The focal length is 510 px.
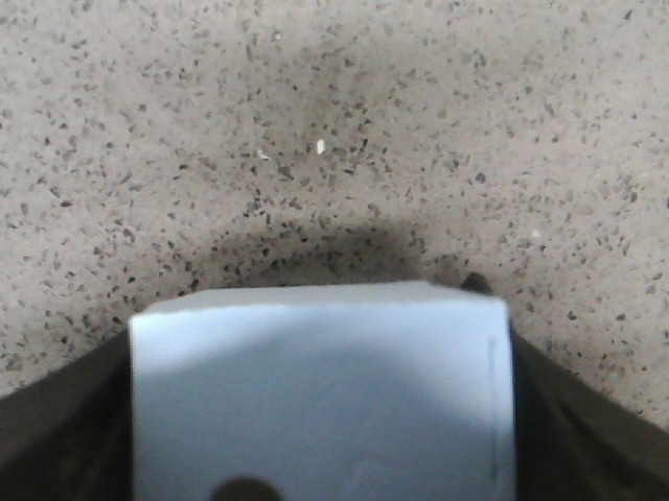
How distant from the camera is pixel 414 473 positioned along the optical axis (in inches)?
3.12

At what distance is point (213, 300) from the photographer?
0.096 m

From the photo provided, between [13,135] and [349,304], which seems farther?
[13,135]

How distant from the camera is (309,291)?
109 millimetres

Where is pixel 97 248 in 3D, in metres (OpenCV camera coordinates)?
(-0.063, 0.006, 0.136)

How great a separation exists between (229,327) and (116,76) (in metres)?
0.093

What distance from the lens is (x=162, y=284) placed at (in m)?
0.137

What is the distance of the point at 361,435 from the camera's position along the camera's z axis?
3.11 inches

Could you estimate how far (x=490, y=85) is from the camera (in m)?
0.146

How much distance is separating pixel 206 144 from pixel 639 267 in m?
0.125

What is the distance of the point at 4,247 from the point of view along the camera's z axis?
0.443 ft

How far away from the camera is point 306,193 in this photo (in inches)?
5.54

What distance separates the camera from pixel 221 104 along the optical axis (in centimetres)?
14.1

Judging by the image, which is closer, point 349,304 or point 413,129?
point 349,304

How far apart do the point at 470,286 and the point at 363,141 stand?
5.0 cm

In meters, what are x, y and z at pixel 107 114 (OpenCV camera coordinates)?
(-0.061, -0.030, 0.139)

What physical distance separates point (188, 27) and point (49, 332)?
8.9 centimetres

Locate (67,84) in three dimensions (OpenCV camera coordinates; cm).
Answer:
(-7.2, -3.9, 13.9)

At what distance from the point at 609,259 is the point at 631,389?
0.036 m

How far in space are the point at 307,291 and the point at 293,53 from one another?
0.071m

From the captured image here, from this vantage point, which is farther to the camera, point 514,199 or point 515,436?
point 514,199
